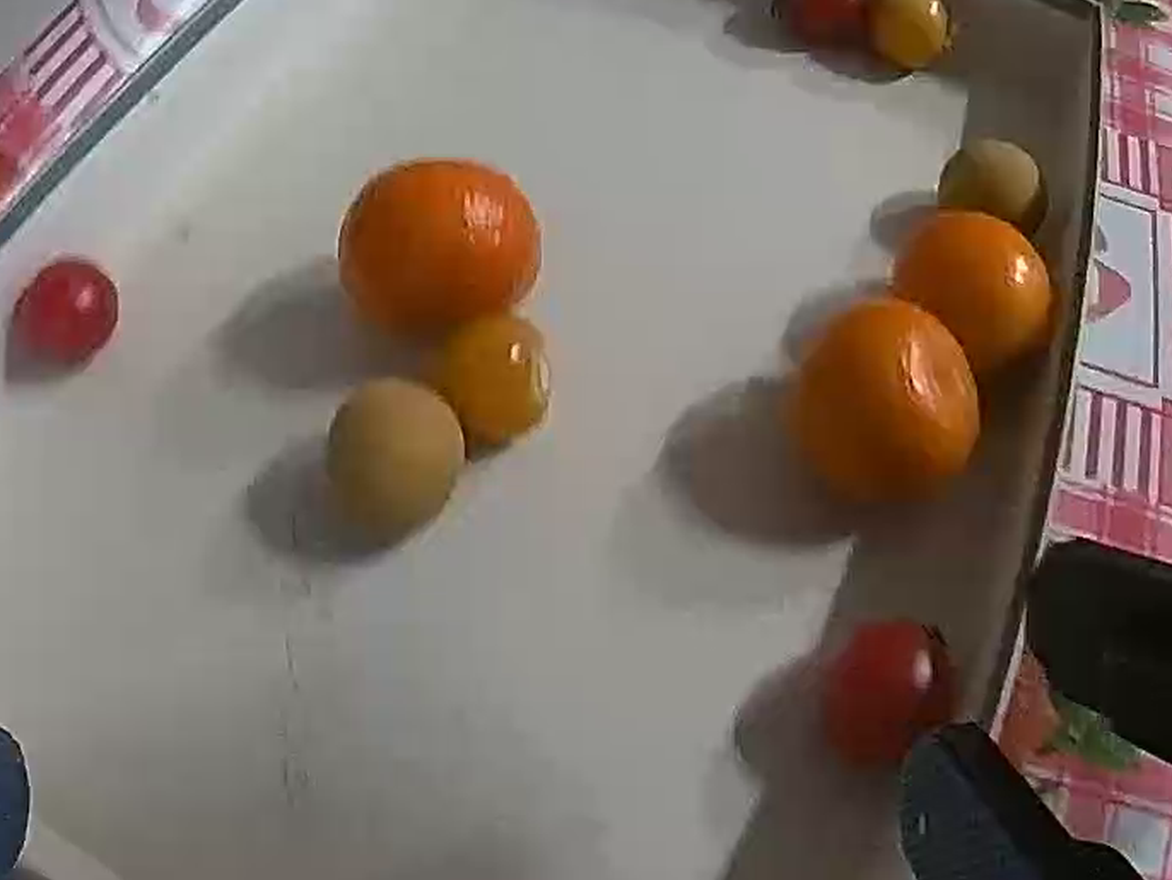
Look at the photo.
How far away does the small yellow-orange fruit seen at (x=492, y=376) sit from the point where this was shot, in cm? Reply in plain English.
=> The depth of the small yellow-orange fruit seen at (x=492, y=376) is 19.6cm.
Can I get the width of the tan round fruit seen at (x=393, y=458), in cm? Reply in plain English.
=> From the image, the width of the tan round fruit seen at (x=393, y=458) is estimated at 2.6cm.
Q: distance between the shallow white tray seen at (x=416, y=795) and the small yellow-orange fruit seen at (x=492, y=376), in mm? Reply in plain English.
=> The Euclidean distance from the shallow white tray seen at (x=416, y=795) to the small yellow-orange fruit seen at (x=492, y=376) measures 77mm.
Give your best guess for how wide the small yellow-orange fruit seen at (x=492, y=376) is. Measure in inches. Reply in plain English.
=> Width-wise, the small yellow-orange fruit seen at (x=492, y=376) comes in at 0.8in.
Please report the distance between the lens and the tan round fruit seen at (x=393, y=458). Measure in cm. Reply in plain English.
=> Looking through the camera, the tan round fruit seen at (x=393, y=458) is about 18.5cm away.
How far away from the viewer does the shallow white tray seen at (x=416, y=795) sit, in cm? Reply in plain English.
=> The z-distance from the camera to the shallow white tray seen at (x=416, y=795) is 17.4cm.
